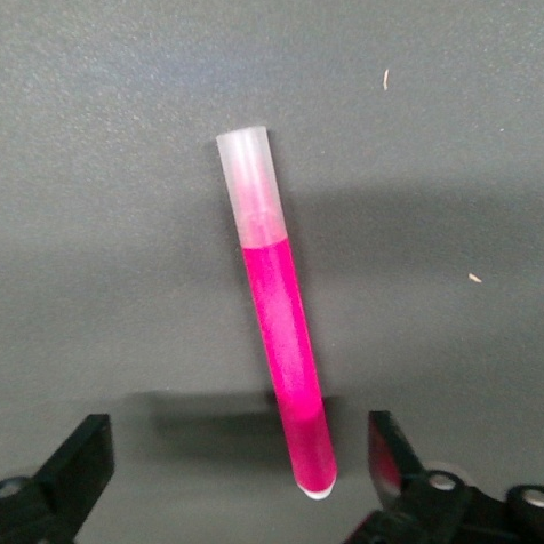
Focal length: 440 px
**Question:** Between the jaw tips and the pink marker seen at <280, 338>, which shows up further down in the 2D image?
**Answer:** In the 2D image, the jaw tips appear further down.

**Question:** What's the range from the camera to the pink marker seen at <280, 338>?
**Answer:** That's 14.6cm.

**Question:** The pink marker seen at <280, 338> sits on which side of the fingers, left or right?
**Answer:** Right, that's it.

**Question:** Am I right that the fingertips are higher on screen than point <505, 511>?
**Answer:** Yes.

